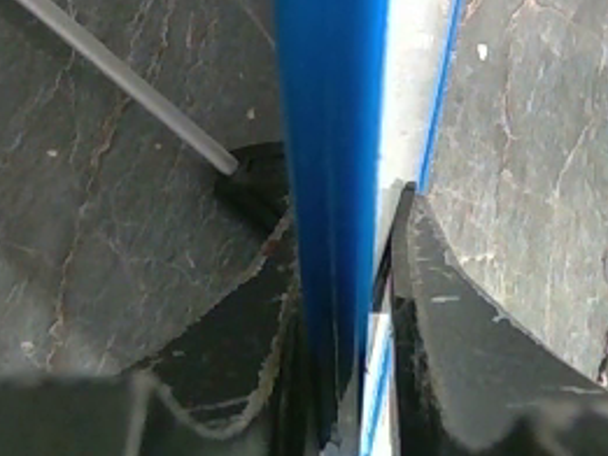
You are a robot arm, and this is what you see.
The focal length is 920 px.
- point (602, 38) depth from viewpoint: 44.4cm.
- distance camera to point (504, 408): 7.8cm.
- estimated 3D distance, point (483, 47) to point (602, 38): 13.0cm.
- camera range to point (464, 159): 32.7cm.
